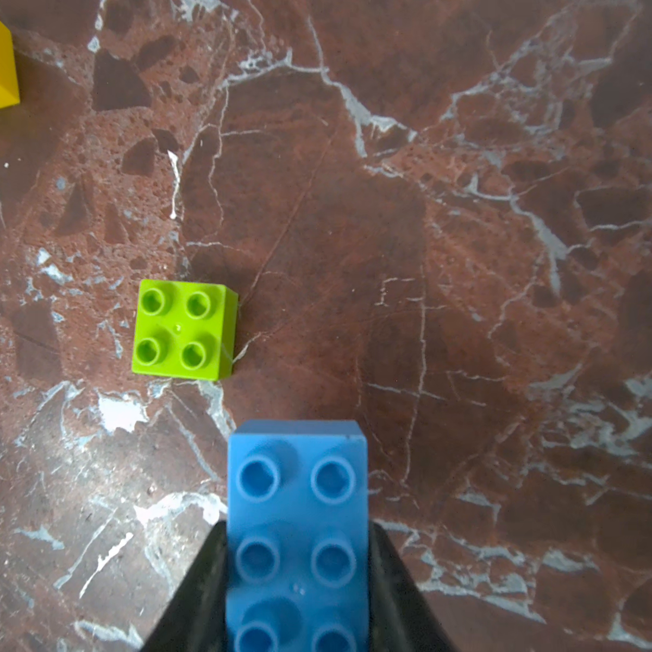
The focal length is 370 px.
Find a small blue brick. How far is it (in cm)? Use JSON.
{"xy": [297, 465], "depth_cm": 8.2}
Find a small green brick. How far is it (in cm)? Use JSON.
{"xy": [185, 313], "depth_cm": 13.0}
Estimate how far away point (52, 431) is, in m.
0.152
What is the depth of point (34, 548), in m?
0.150
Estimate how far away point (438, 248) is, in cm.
14.3
